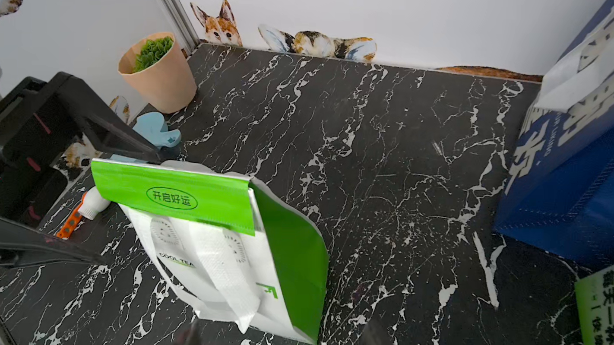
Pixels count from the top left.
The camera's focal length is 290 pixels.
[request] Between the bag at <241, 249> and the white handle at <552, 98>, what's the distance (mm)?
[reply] Straight line: 297 mm.
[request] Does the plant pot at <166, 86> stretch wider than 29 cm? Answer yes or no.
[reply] No.
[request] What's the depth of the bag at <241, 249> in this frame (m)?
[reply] The bag at <241, 249> sits about 0.18 m away.
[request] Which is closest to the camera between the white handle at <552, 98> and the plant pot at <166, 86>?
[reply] That's the white handle.
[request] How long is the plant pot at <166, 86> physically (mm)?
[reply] close to 166 mm
